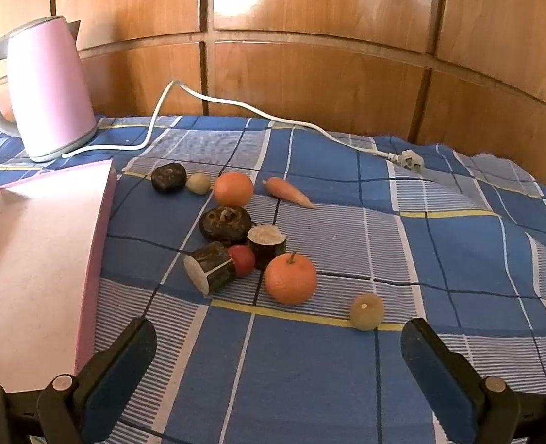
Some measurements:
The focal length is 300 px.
In this picture, how far from the camera is the pink electric kettle near 49,86 in centimeters? Number only.
33.0
Range to the small red fruit near 243,259 in centimeters? Number only.
22.6
Pick the farther one: the carrot near 288,192 or the shallow pink-rimmed tray near 103,227.
carrot
please estimate depth for point 203,181
Report lengths in centimeters. Number only.
31.4
I want the one farther from the camera, point 163,337 or point 405,68.
point 405,68
What depth would a depth sensor at the camera report for point 297,364 in centimeters? Number only.
17.7
